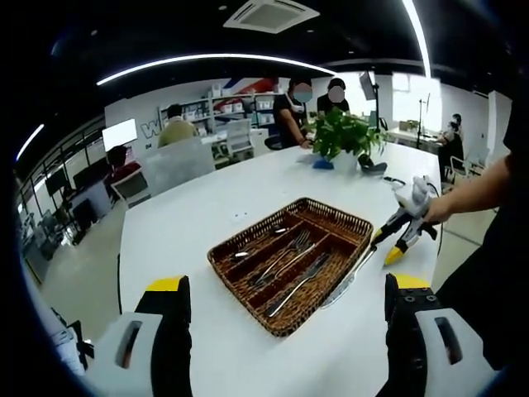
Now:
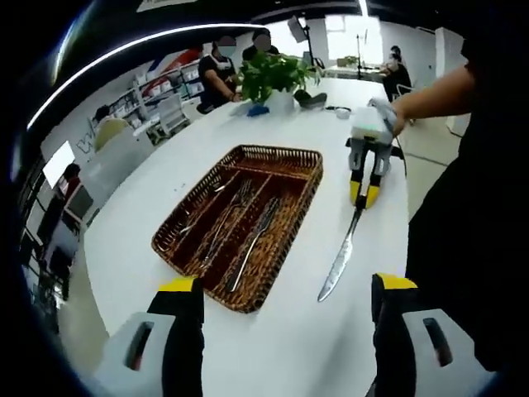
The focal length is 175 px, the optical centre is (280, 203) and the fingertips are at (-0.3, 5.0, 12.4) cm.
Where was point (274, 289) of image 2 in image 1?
[305, 324]
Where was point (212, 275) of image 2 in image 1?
[258, 298]
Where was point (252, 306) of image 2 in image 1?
[284, 332]
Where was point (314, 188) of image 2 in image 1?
[360, 253]
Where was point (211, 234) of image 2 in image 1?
[264, 266]
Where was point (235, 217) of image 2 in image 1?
[289, 259]
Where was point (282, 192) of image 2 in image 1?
[332, 250]
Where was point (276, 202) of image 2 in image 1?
[325, 256]
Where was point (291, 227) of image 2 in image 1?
[335, 281]
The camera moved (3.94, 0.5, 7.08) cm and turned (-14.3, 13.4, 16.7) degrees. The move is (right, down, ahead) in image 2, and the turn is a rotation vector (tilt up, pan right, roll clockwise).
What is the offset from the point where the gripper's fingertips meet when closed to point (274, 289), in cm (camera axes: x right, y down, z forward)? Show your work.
Same point in image 1: (305, 324)
Lens distortion: too large to triangulate
Estimated depth ≈ 24.4 cm
Right of the camera ≈ -1.1 cm
Down from the camera ≈ 13.1 cm
Offset = (right, down, depth) - fingertips = (-1.1, 13.1, 24.4) - (-0.3, 5.0, 12.4) = (-0.8, 8.1, 12.0) cm
Between the fingers? no
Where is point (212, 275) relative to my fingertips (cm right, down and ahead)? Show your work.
Same point in image 1: (258, 298)
Lens distortion: too large to triangulate
Estimated depth ≈ 24.4 cm
Right of the camera ≈ -10.9 cm
Down from the camera ≈ 11.2 cm
Offset = (right, down, depth) - fingertips = (-10.9, 11.2, 24.4) - (-0.3, 5.0, 12.4) = (-10.6, 6.2, 12.0) cm
Between the fingers? no
